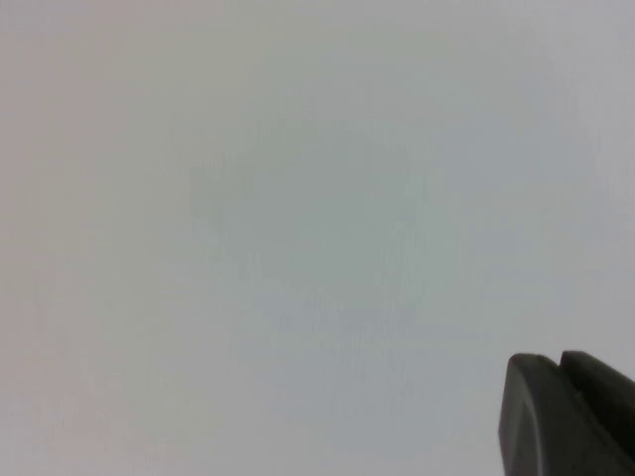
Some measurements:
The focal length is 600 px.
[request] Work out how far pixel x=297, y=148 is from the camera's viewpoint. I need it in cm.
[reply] 47.7cm.
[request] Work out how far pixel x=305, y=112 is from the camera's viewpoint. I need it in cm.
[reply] 47.5cm.
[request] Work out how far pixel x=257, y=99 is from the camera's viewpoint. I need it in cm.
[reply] 47.2cm.
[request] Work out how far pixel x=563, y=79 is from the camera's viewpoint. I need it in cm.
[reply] 48.2cm.
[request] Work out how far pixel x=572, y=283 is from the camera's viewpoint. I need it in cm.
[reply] 49.9cm.
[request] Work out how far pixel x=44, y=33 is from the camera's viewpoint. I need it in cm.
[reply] 45.5cm.
